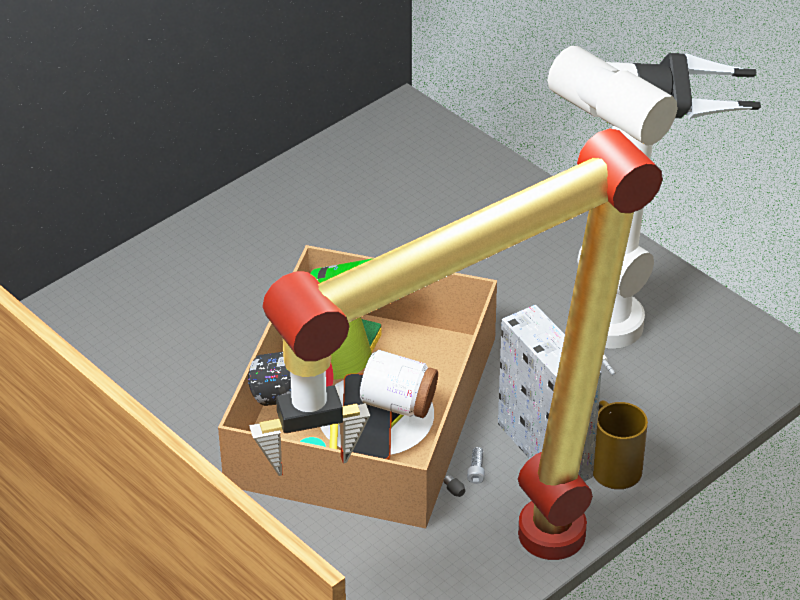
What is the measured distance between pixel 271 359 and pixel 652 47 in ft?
8.260

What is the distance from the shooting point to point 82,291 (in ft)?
10.769

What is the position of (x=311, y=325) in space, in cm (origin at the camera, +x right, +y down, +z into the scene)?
(-9.9, 2.9, 233.4)

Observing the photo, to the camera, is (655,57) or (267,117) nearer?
(267,117)

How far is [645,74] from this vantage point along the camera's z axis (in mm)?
3087

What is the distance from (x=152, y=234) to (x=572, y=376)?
0.963 meters

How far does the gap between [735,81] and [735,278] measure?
0.729m

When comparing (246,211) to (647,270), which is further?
(246,211)

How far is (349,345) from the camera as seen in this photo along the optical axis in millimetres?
3053

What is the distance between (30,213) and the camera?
10.445 feet

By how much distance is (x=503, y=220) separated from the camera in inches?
95.57

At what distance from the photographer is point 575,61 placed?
3.070 m

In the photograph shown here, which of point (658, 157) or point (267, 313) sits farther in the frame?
point (658, 157)

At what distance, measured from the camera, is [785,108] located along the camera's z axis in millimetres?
5045

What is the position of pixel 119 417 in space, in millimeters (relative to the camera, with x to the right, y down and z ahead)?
(-353, 148, 2626)

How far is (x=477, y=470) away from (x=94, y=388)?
0.606 m

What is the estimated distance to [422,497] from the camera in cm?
287.3
